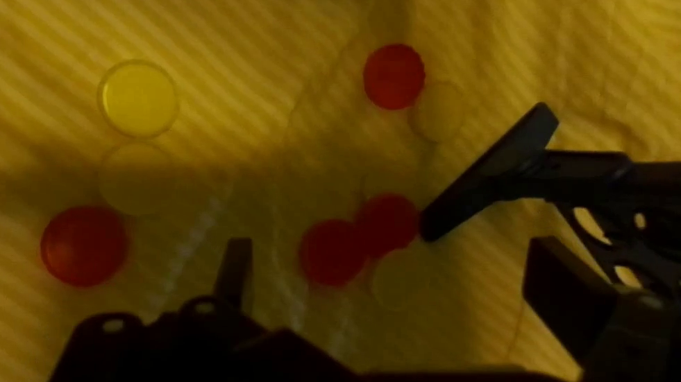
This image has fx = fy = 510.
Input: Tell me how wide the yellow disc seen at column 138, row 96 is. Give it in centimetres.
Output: 3.0cm
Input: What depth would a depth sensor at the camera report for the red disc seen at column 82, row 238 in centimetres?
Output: 20.6cm
